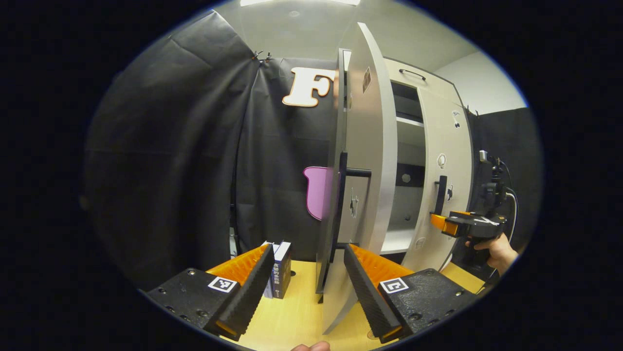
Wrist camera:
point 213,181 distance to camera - 52.7 cm
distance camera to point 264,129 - 67.7 cm
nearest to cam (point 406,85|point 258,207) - Point 406,85
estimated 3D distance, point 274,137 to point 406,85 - 60.6 cm
